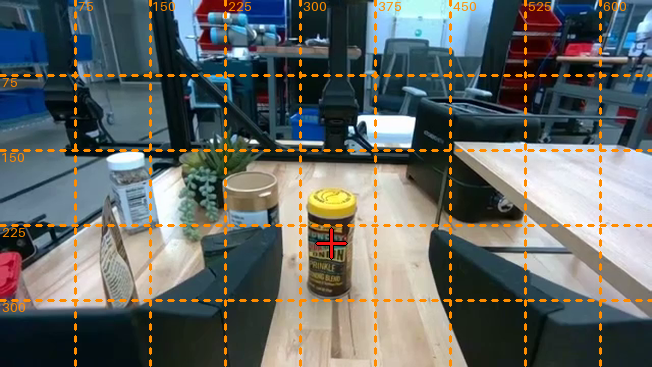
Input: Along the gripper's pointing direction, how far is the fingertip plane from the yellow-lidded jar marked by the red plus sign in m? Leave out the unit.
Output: 0.189
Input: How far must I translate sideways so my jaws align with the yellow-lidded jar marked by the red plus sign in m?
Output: left by 0.007
